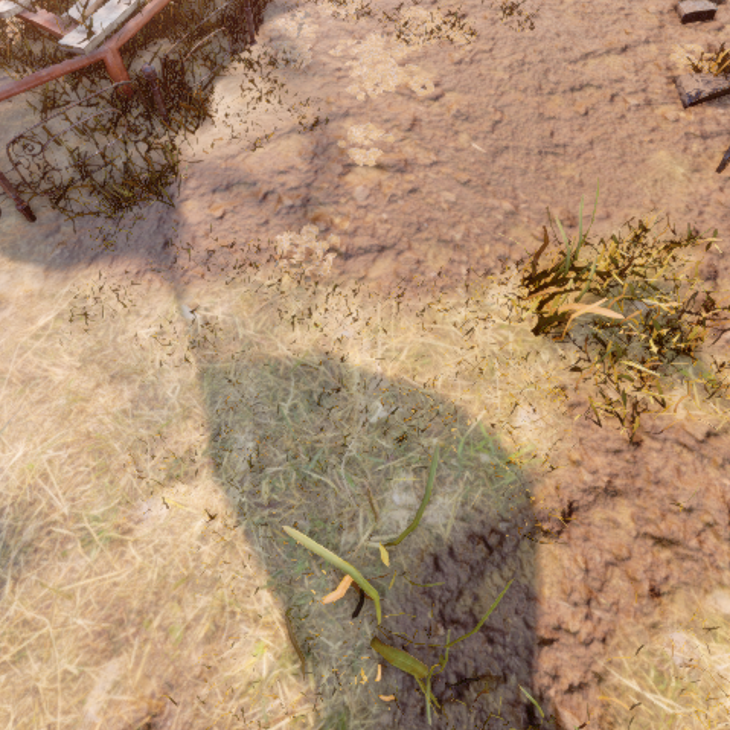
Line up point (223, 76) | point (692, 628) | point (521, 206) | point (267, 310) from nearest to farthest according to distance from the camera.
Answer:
point (692, 628), point (267, 310), point (521, 206), point (223, 76)

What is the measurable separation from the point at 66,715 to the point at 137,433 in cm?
188

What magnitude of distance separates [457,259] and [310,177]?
1.95m

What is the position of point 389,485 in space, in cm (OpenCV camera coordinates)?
(17, 93, 398)

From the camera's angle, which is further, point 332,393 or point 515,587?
point 332,393

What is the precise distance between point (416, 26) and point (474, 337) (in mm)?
5101

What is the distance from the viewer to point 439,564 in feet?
12.4

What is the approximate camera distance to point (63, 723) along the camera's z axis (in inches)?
127

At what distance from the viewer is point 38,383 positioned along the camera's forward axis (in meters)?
4.25

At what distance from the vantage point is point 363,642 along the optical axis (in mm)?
3533

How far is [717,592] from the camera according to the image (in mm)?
3790

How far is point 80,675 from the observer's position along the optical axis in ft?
11.0

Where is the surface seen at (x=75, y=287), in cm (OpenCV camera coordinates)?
(-299, -81, 474)

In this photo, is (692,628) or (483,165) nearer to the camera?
(692,628)

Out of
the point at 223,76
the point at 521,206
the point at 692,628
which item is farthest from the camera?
the point at 223,76

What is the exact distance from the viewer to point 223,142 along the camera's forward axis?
18.4ft

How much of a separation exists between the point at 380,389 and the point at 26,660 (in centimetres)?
320

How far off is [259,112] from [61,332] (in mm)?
3594

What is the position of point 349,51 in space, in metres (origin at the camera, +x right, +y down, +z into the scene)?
(-0.23, -4.44, 6.50)

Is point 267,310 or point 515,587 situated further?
point 267,310

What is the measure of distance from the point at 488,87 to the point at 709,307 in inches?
145

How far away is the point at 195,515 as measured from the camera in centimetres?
380

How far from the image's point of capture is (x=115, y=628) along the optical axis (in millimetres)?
3478
